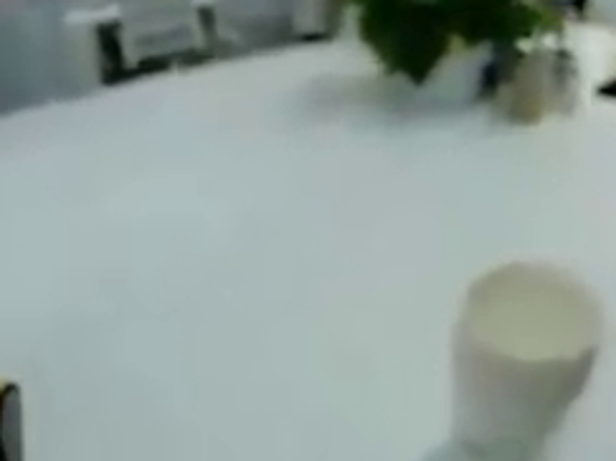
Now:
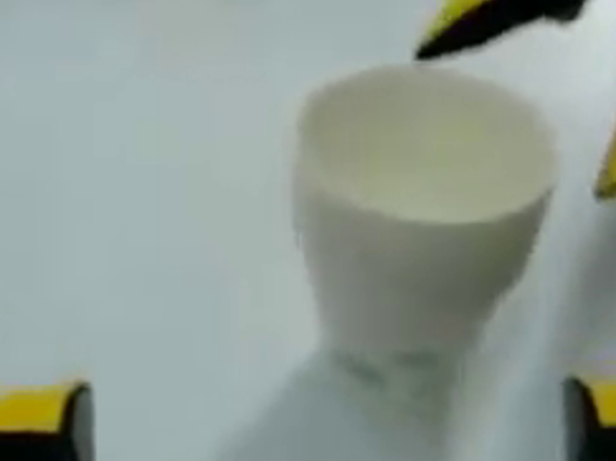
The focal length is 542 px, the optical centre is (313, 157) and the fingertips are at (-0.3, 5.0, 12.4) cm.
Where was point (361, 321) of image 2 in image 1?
[479, 415]
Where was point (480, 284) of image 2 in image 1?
[552, 393]
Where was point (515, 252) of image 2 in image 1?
[577, 378]
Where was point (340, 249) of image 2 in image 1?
[472, 362]
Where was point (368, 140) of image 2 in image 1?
[501, 307]
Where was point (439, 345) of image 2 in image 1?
[524, 433]
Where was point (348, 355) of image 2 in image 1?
[468, 441]
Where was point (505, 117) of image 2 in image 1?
[581, 299]
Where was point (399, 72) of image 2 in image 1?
[525, 261]
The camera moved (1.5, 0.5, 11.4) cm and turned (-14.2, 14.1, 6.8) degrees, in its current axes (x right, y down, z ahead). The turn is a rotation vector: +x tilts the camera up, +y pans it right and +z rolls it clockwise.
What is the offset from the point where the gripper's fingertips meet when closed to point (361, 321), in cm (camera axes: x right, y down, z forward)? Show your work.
Match in image 1: (479, 415)
Lens distortion: too large to triangulate
Estimated depth: about 15.6 cm
Right of the camera: about 1.4 cm
Down from the camera: about 4.9 cm
From the fingertips = (right, down, depth) - fingertips = (1.4, 4.9, 15.6) - (-0.3, 5.0, 12.4) = (1.7, -0.1, 3.2) cm
Between the fingers? no
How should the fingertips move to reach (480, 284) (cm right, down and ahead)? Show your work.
Match in image 1: (552, 393)
Lens distortion: too large to triangulate
Estimated depth: about 13.4 cm
Right of the camera: about 4.4 cm
Down from the camera: about 3.3 cm
From the fingertips = (right, down, depth) - fingertips = (4.4, 3.3, 13.4) - (-0.3, 5.0, 12.4) = (4.7, -1.7, 1.0) cm
Between the fingers? maybe
